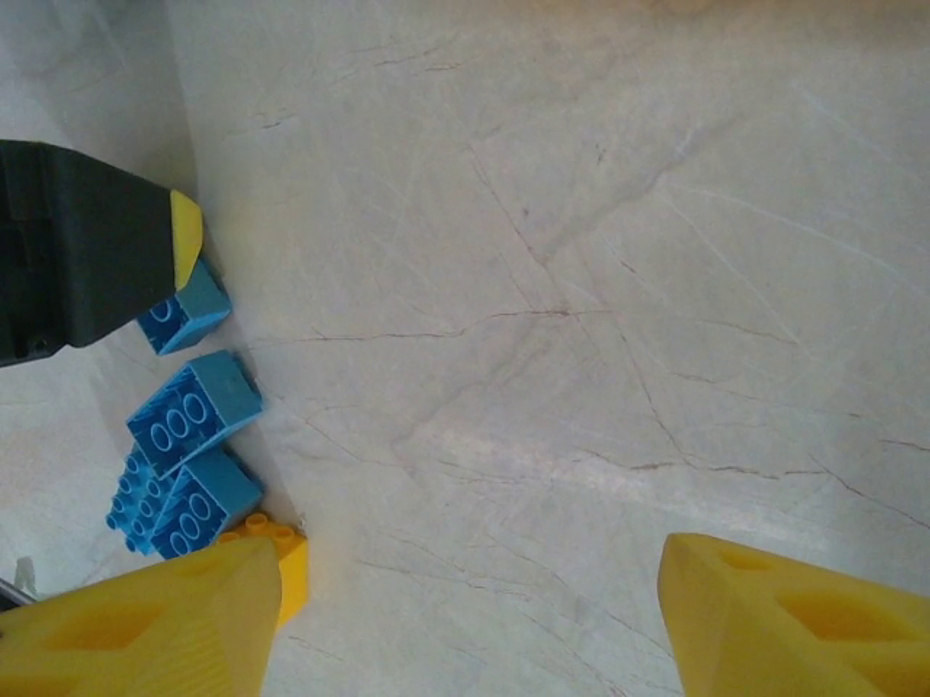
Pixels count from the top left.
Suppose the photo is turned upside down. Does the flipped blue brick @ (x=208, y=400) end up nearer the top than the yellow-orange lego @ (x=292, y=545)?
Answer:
no
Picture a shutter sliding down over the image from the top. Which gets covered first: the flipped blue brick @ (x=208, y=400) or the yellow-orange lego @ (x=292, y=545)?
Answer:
the flipped blue brick
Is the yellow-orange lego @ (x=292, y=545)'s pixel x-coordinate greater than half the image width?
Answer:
no
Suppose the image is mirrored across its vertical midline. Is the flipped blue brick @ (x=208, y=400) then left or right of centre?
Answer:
right
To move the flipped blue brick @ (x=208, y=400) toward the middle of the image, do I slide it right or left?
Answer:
right
